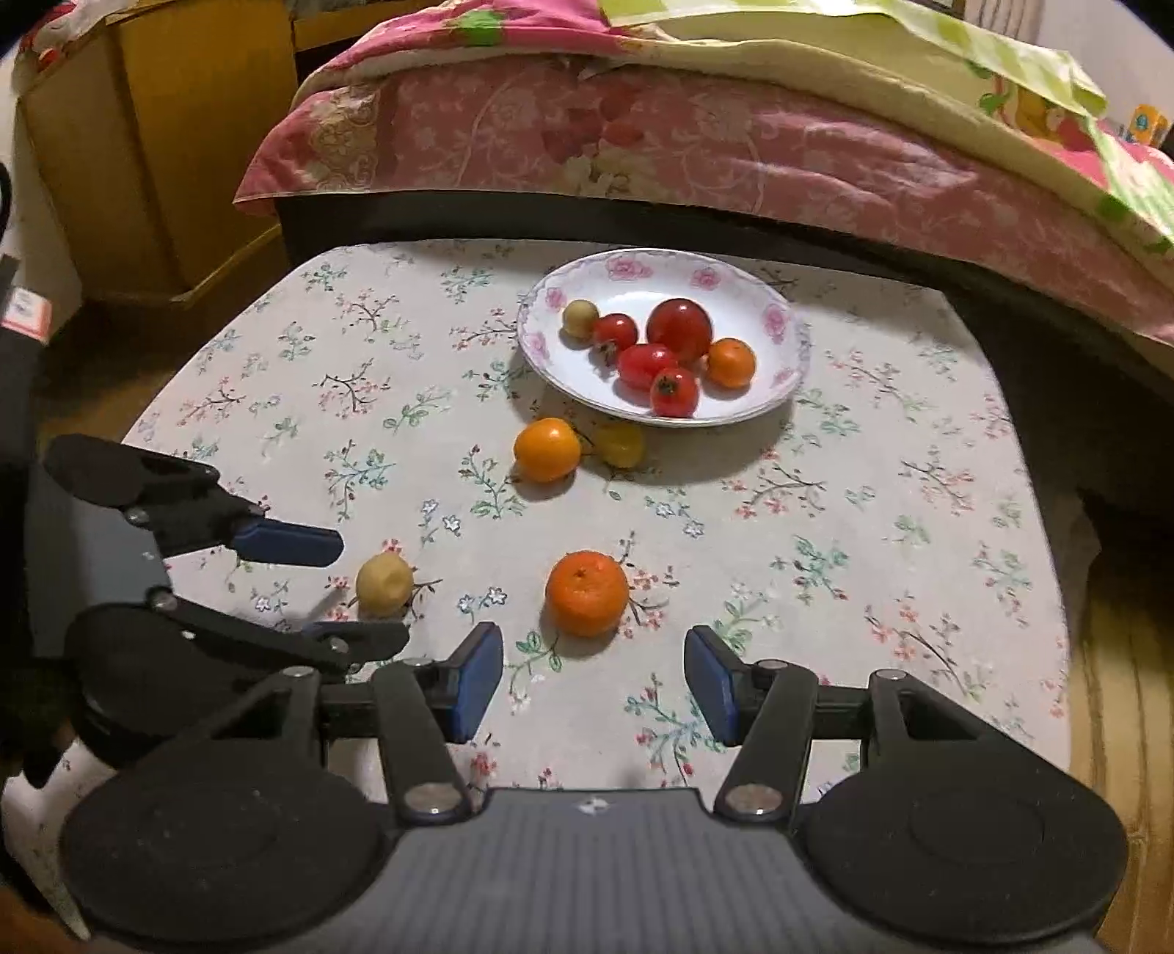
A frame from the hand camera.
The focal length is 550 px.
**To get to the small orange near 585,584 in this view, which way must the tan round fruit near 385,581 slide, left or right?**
right

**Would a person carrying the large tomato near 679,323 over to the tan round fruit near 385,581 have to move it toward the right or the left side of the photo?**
left

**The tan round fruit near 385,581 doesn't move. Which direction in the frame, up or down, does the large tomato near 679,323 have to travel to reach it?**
down

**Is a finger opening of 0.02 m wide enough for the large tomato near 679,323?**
nope

